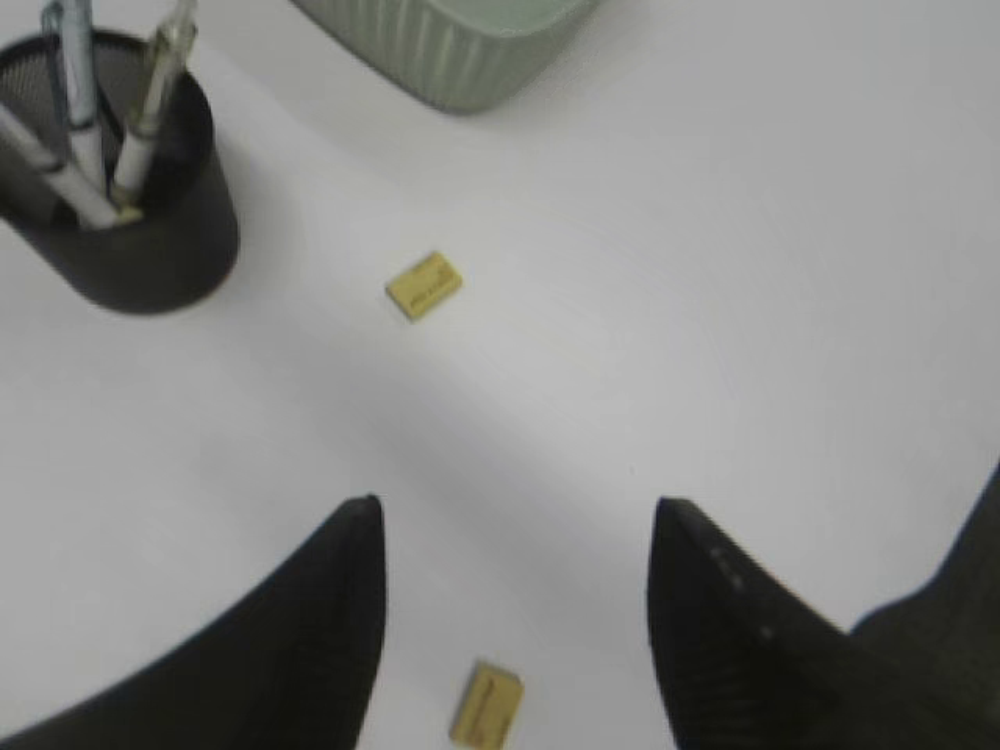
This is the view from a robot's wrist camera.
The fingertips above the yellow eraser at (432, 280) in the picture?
no
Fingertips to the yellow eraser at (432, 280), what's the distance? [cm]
approximately 26.0 centimetres
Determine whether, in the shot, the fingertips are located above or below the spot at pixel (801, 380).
below
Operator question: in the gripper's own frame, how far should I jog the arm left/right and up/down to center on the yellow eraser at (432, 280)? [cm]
left 3.7 centimetres, down 2.9 centimetres
